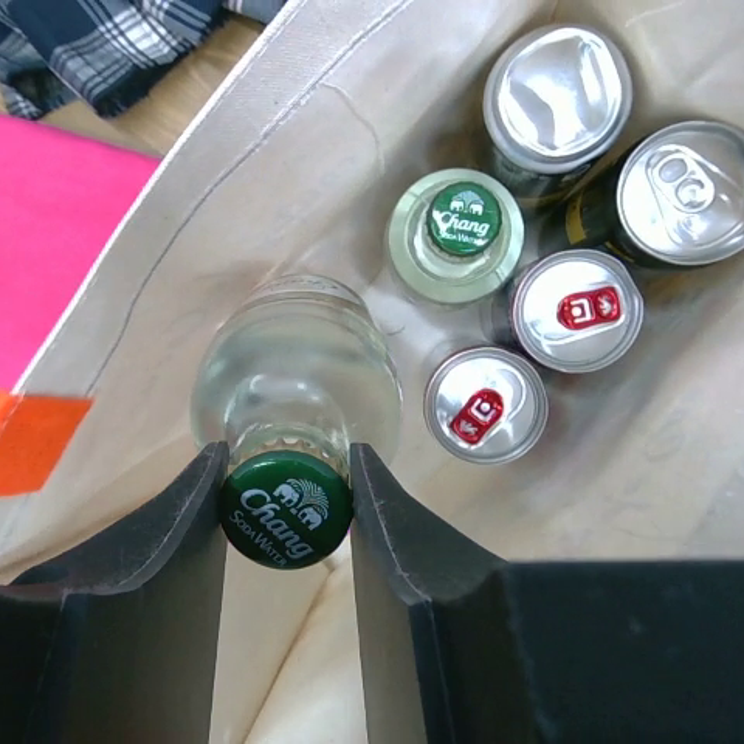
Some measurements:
Which direction in the image, down or up, should the dark can @ <684, 200> be moved toward the silver can @ <487, 399>? Return JSON. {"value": "down"}
Along the camera's depth axis, is the silver can @ <487, 399> farther or closer than the green-capped bottle @ <298, 383>? Return JSON. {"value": "farther"}
Is the silver can @ <487, 399> too wide for the robot's fingers, which open to 3 cm? Return JSON. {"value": true}
If the canvas bag @ <670, 453> were slid to the dark can @ <684, 200>, which way would it move in the image, down or up? Return JSON. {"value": "up"}
To get to the green-capped bottle @ <298, 383>, which way along the depth axis does the dark can @ <684, 200> move, closer to the camera or farther from it? Return JSON. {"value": "closer"}
Horizontal direction for moving the silver can @ <487, 399> to the green-capped bottle @ <298, 383>? (left/right)
Return JSON. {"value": "left"}
Across the image, toward the canvas bag @ <670, 453>, which way does the green-capped bottle @ <298, 383> need to go? Left or right? Return JSON. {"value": "right"}
Say whether the green-capped bottle @ <298, 383> appears up or down from the dark can @ <684, 200> in the image. Return JSON. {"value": "down"}
